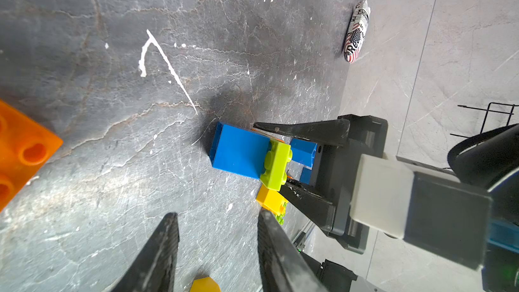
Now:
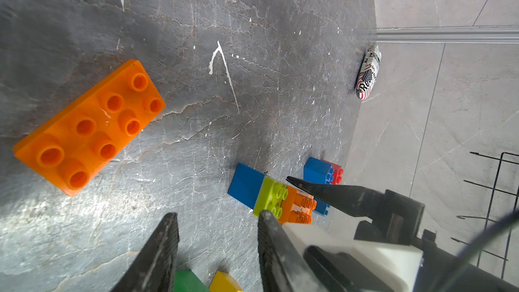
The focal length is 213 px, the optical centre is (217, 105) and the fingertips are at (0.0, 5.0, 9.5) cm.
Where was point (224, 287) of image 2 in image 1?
out of view
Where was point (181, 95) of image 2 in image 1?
[99, 115]
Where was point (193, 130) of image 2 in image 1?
[130, 152]
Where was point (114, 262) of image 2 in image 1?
out of view
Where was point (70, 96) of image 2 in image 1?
out of view
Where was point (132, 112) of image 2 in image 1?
out of view
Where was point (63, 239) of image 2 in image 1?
out of view
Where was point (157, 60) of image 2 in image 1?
[38, 77]
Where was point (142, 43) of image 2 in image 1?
out of view
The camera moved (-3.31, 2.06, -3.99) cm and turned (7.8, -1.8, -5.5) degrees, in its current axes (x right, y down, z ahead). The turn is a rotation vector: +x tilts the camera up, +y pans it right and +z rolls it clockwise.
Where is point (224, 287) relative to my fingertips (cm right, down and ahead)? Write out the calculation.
Same point in image 1: out of view, so can't triangulate
Depth by eye ≈ 21.4 cm
Right of the camera ≈ 0.7 cm
Down from the camera ≈ 17.1 cm
From the fingertips = (right, down, depth) − fingertips = (0.7, 17.1, 21.4) − (0.0, 5.0, 9.5) = (0.7, 12.1, 11.9) cm
Would the fingertips close on that exact spot? no
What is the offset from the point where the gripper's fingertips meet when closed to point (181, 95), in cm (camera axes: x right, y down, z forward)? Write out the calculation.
Same point in image 1: (99, 115)
Lens distortion: small
With the camera's turn undone = (99, 115) rotated by (-7.8, 1.8, 5.5) degrees = (104, 133)
Parallax in x = 104 − 181 = -77 px
Pixels from centre = 104 − 217 = -113 px
Depth = (focal length × move right − pixels from centre × move ahead) / parallax = (213 × (-3.31) − (-113) × (-3.99)) / (-77) = (-705.03 − 450.87) / (-77) = -1155.9 / (-77) = 15.0 cm
Right of the camera = (x − centre x) × depth / focal length = (181 − 217) × 15.0 / 213 = -2.5 cm
Down from the camera = (y − centre y) × depth / focal length = (95 − 105) × 15.0 / 213 = -0.7 cm
From the fingertips = (right, down, depth) − fingertips = (-2.5, -0.7, 15.0) − (0.0, 5.0, 9.5) = (-2.5, -5.7, 5.5) cm
Would the fingertips close on that exact spot? no
